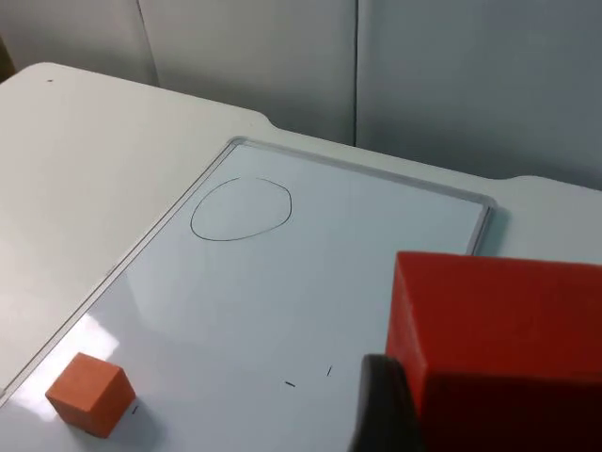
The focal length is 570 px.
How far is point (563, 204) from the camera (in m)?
0.742
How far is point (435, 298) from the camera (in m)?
0.109
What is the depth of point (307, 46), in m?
0.856
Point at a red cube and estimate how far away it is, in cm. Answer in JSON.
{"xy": [494, 338], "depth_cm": 9.7}
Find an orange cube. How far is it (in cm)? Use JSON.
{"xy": [90, 395], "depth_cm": 51.2}
